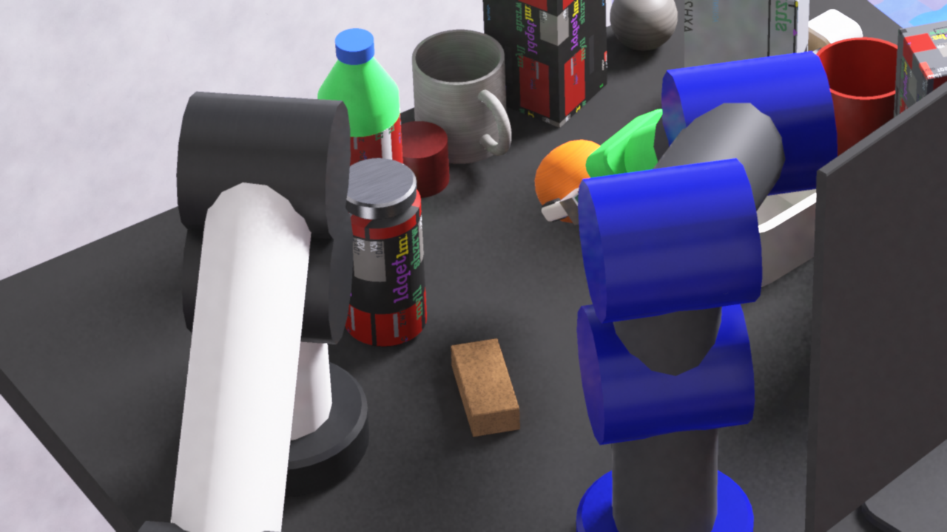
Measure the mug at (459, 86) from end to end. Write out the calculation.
True span ≈ 10.9 cm
Edges: (454, 29), (466, 162)
Apparent span = √((466 - 454)² + (162 - 29)²) = 134 px
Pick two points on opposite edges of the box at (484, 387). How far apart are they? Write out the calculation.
True span ≈ 3.9 cm
Edges: (460, 394), (510, 380)
Apparent span = √((510 - 460)² + (394 - 380)²) = 52 px
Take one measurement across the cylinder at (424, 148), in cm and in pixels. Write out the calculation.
True span ≈ 6.1 cm
Edges: (423, 121), (427, 196)
Apparent span = √((427 - 423)² + (196 - 121)²) = 75 px
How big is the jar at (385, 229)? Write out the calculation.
True span ≈ 14.8 cm
Edges: (385, 346), (386, 159)
Apparent span = √((386 - 385)² + (346 - 159)²) = 187 px
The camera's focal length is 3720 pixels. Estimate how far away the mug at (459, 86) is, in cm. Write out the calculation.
Distance from the camera = focal length · true span / apparent span = 3720 · 10.9 / 134 = 302.6 cm
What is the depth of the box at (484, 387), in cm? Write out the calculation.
Distance from the camera = focal length · true span / apparent span = 3720 · 3.9 / 52 = 279.0 cm
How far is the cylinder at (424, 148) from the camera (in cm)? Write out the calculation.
Distance from the camera = focal length · true span / apparent span = 3720 · 6.1 / 75 = 302.6 cm
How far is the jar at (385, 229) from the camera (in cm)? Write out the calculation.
Distance from the camera = focal length · true span / apparent span = 3720 · 14.8 / 187 = 294.4 cm
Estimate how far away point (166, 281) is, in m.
2.901
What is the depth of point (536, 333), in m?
2.839
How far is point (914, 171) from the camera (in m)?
2.347
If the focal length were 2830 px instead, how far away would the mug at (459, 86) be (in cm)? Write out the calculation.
Distance from the camera = focal length · true span / apparent span = 2830 · 10.9 / 134 = 230.2 cm
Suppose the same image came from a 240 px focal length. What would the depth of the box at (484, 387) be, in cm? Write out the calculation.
Distance from the camera = focal length · true span / apparent span = 240 · 3.9 / 52 = 18.0 cm
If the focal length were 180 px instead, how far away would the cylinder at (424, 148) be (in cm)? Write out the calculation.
Distance from the camera = focal length · true span / apparent span = 180 · 6.1 / 75 = 14.6 cm
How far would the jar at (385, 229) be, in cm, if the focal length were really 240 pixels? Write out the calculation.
Distance from the camera = focal length · true span / apparent span = 240 · 14.8 / 187 = 19.0 cm
